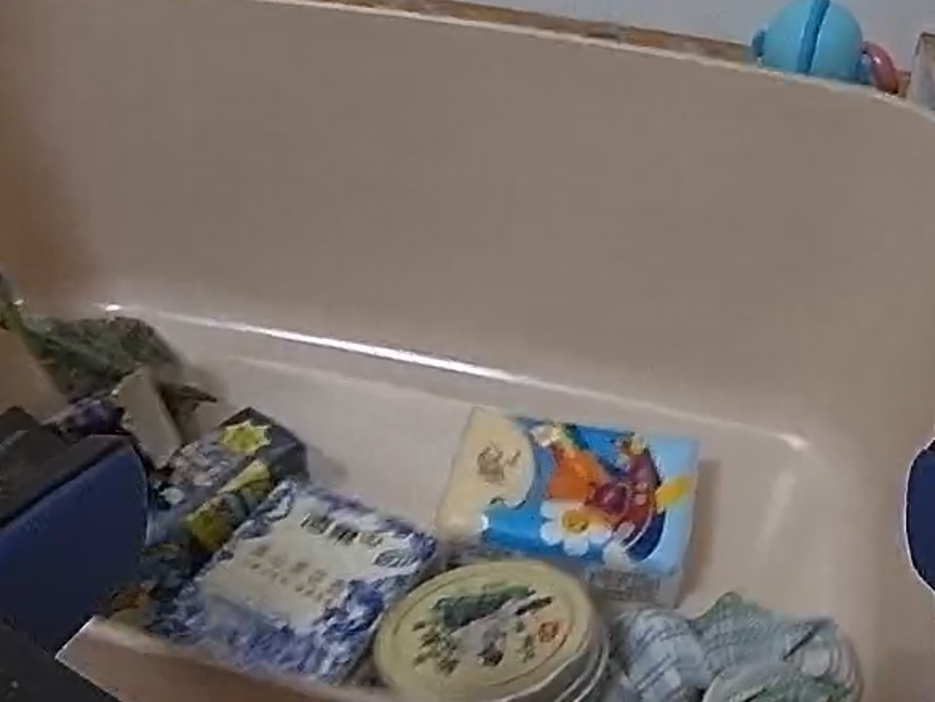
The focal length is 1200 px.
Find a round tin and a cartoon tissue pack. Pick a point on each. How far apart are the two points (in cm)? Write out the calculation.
Round tin: pixel (493, 627), depth ~ 26.3 cm
Cartoon tissue pack: pixel (579, 480), depth ~ 31.0 cm
Offset across the image ~ 3.2 cm
Depth offset = 31.0 - 26.3 = 4.7 cm
Total distance = sqrt(offset across the image**2 + depth offset**2) = sqrt(3.2**2 + 4.7**2) = 5.7 cm
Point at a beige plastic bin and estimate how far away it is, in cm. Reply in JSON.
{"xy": [392, 90], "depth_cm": 33.8}
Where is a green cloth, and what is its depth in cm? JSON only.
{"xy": [739, 666], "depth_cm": 25.6}
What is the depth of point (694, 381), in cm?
35.7
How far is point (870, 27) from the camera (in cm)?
58.6
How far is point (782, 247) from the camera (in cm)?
33.2
